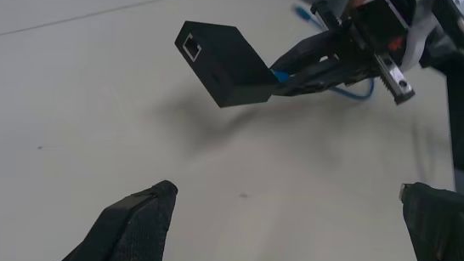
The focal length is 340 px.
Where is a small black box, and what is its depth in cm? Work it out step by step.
Pixel: (229, 68)
Endpoints: (193, 22), (255, 102)
Size in pixels = sqrt((255 - 193)**2 + (102 - 22)**2) = 101 px
Physical size ~ 6.3 cm
Depth = focal length * physical size / size in pixels = 340 * 6.3 / 101 = 21.2 cm
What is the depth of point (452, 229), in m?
0.07
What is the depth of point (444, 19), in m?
0.20
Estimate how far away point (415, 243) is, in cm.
9.2
